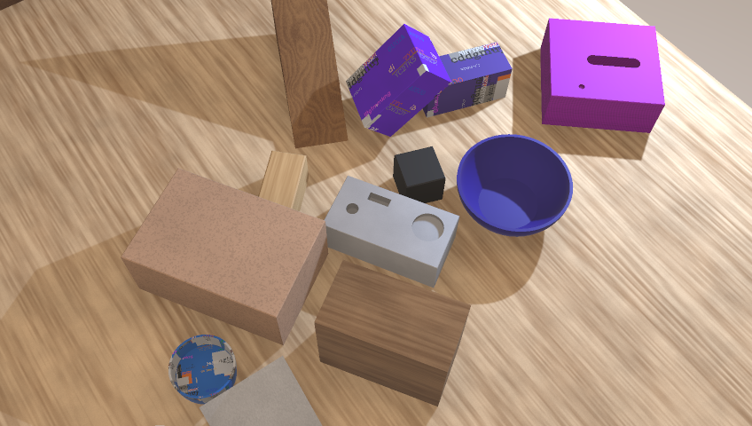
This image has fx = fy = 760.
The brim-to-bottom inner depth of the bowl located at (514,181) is 0.04 m.
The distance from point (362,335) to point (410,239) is 0.13 m.
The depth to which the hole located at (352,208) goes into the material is 0.01 m.
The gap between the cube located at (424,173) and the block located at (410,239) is 0.01 m.
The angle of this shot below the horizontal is 59°.
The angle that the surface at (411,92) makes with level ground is 90°.
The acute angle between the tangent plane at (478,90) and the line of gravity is 0°.
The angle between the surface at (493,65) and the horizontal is 0°.
